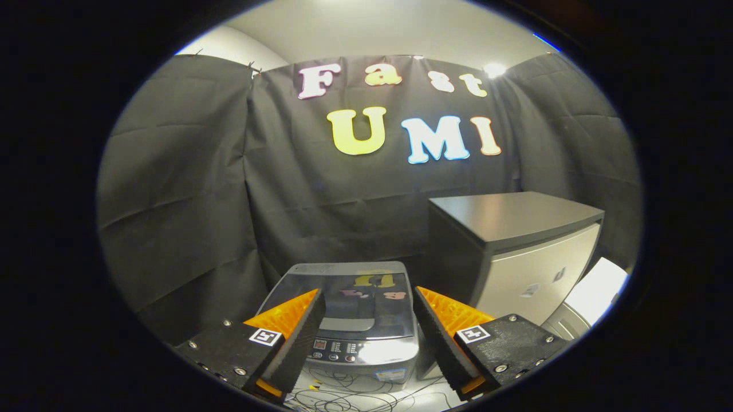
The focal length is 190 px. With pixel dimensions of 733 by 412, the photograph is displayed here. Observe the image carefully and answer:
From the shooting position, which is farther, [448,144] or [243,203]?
[448,144]

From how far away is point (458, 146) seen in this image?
0.801 meters

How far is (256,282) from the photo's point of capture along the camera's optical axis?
2.230ft

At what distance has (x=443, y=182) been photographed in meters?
0.824

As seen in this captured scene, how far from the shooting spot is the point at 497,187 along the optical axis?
828mm

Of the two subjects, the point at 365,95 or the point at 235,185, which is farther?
the point at 365,95

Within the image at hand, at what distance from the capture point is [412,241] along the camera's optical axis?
2.802ft

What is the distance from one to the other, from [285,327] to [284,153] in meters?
0.817

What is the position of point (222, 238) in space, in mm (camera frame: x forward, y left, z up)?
(583, 608, -116)

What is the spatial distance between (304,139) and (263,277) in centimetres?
75.3

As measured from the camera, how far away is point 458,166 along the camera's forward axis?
2.660 feet

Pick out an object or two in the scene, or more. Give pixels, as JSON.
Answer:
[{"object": "control panel", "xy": [343, 348]}, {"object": "grey cabinet", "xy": [515, 252]}, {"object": "washing machine", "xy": [355, 320]}]

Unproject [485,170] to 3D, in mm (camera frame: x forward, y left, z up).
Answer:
(815, -586, 256)

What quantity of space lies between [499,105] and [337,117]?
101.2 cm

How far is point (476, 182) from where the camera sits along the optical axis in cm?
82.2

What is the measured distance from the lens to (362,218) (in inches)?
32.70

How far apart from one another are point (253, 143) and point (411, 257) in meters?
0.946
